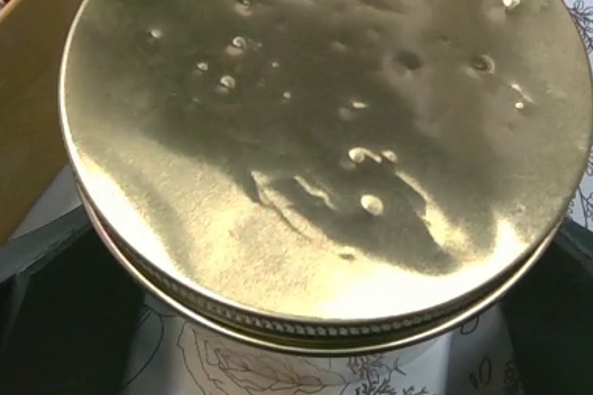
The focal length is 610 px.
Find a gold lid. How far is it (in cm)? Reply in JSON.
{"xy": [326, 85], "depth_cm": 9.0}
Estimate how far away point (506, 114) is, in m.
0.089
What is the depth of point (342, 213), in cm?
8.1
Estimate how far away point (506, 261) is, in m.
0.079
